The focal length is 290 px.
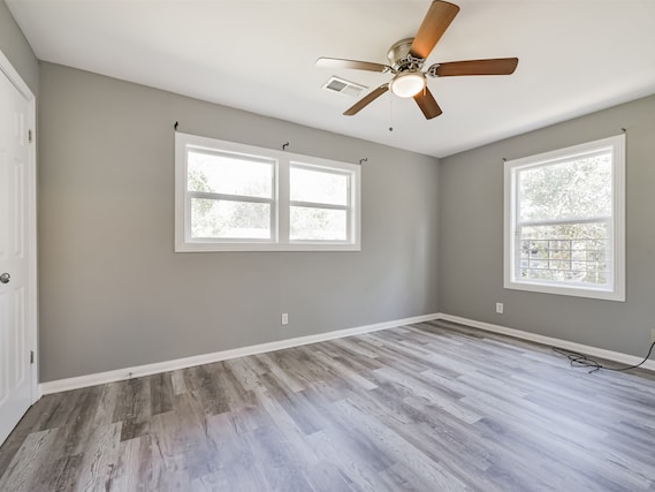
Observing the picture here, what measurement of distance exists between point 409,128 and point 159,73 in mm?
2721

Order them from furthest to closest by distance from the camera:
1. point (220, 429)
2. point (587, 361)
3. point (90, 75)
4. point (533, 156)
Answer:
point (533, 156) → point (587, 361) → point (90, 75) → point (220, 429)

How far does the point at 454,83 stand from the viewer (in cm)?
260

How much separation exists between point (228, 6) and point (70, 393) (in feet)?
9.98

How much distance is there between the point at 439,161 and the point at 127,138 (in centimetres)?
435

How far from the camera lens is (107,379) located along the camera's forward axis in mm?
2475

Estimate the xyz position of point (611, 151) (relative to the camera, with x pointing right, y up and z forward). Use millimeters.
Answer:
(3014, 1000, 3103)

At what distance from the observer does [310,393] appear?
2.34 m

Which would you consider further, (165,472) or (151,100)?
(151,100)

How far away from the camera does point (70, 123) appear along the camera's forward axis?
238 centimetres

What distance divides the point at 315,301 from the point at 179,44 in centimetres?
280

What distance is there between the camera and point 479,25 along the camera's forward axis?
1.93 m

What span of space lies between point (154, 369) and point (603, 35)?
14.4 feet

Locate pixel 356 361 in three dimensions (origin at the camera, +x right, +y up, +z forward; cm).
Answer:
(30, -119, 301)

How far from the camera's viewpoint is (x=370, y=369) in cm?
281

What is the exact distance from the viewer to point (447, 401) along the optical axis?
2218mm

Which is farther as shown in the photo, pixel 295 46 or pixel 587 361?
pixel 587 361

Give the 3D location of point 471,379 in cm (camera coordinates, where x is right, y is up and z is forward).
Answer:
(128, -119, 259)

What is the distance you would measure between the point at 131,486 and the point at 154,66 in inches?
113

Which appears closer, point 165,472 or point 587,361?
point 165,472

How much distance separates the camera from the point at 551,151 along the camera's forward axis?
11.6ft

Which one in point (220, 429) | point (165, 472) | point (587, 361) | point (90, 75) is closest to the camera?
point (165, 472)

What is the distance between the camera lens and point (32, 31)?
199 centimetres
